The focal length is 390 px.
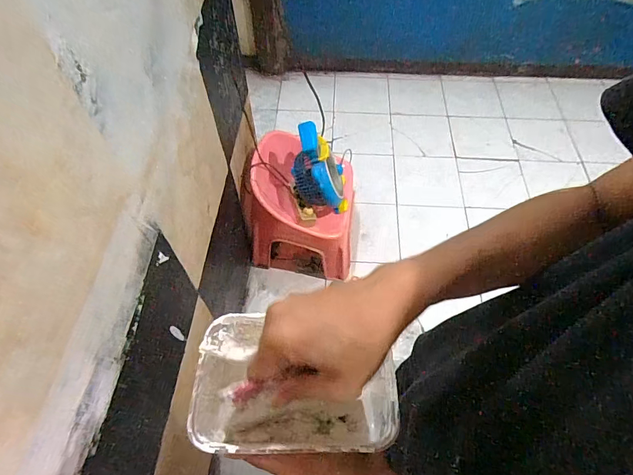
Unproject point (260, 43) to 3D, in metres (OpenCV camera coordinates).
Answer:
(-0.266, -0.913, 1.817)

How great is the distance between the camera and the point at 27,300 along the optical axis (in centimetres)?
39.4

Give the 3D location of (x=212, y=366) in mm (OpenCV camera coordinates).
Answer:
(-94, 117, 349)

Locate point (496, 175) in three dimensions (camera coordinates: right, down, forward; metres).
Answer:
(0.808, -0.278, 1.732)

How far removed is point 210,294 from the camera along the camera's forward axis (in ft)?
4.393

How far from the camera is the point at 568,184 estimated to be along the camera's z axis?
1735mm

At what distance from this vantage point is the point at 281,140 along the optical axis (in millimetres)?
1336

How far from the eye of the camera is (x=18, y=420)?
0.393 metres

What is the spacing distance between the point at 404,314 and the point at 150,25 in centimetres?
62.3

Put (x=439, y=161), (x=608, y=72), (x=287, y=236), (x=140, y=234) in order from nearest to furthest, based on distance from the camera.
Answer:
(x=140, y=234) → (x=287, y=236) → (x=439, y=161) → (x=608, y=72)

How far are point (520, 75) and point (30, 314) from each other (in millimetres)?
2324

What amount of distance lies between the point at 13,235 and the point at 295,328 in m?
0.317

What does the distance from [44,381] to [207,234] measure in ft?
1.715

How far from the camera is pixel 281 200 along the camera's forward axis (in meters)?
1.267

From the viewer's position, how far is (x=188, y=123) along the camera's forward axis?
2.534 ft

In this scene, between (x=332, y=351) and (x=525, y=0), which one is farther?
(x=525, y=0)

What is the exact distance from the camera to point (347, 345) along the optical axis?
0.247 m

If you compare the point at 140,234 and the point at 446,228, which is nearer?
the point at 140,234

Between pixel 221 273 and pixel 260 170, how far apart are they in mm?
400

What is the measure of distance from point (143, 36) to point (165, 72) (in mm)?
70

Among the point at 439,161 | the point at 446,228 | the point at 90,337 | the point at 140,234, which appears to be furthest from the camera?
the point at 439,161

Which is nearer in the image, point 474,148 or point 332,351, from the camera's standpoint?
point 332,351

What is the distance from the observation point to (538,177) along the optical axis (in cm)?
173.8
